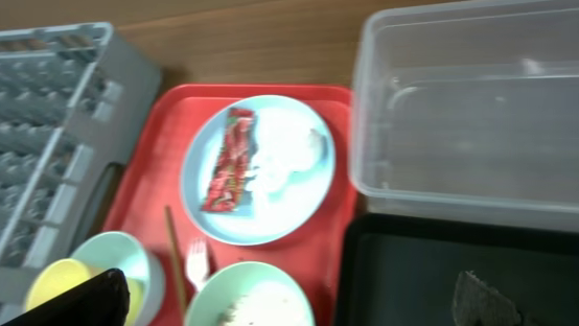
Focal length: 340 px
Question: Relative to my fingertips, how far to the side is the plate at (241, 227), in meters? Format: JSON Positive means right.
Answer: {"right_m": -0.055}

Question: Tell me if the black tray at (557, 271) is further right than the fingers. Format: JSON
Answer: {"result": true}

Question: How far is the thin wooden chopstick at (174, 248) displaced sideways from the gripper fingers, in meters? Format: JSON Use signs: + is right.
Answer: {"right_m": -0.135}

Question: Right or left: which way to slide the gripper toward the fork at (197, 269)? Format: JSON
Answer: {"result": "left"}

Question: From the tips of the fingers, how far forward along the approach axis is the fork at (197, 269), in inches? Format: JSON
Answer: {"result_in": 8.4}

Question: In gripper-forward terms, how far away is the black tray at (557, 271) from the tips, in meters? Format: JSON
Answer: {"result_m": 0.147}

